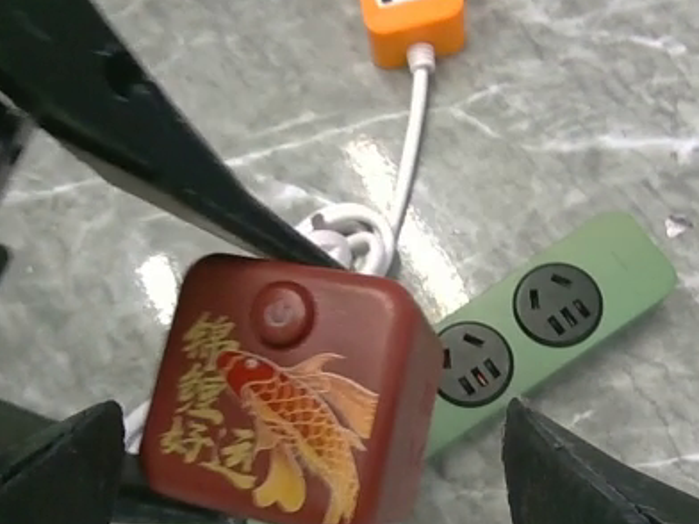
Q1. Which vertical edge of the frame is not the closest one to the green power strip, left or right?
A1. left

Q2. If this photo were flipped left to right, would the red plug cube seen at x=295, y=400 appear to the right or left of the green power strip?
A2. right

